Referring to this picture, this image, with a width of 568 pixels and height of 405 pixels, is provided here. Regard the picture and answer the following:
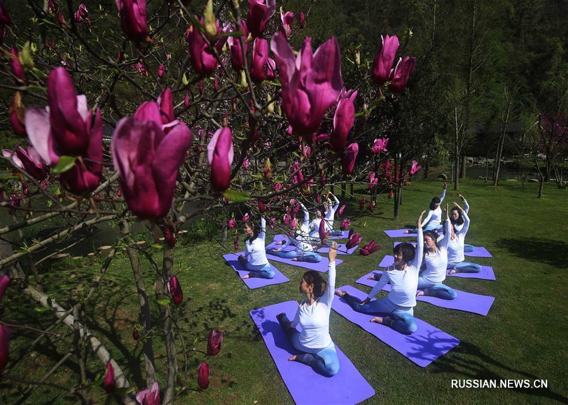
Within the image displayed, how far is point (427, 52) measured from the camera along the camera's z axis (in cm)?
945

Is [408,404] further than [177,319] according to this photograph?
No

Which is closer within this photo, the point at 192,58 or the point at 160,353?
the point at 192,58

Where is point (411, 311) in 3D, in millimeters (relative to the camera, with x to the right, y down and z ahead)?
(1888, 1612, 4297)

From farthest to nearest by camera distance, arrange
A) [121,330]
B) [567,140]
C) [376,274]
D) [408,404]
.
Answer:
[567,140] → [376,274] → [121,330] → [408,404]

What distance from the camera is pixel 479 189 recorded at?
54.0 ft

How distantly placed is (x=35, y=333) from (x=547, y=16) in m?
67.9

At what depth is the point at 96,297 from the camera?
5.14 meters

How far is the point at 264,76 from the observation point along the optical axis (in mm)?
1139

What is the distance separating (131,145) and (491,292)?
639cm

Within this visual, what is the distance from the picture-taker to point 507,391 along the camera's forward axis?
3.16 meters

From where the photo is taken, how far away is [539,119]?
17406 millimetres

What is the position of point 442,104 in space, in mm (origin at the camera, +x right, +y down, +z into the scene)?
(5775, -3555, 10578)

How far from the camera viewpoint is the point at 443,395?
10.3 feet

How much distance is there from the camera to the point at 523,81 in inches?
1332

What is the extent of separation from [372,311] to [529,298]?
283 cm

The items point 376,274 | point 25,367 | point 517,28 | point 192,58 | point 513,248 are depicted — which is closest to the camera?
point 192,58

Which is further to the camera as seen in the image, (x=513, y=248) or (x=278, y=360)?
(x=513, y=248)

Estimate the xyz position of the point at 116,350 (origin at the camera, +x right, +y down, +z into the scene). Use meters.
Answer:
(-2.20, 1.95, 3.82)

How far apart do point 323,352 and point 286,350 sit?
566 millimetres

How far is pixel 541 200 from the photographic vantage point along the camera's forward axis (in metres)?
12.9

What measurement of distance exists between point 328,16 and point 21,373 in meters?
18.3

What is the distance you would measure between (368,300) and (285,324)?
4.81 ft
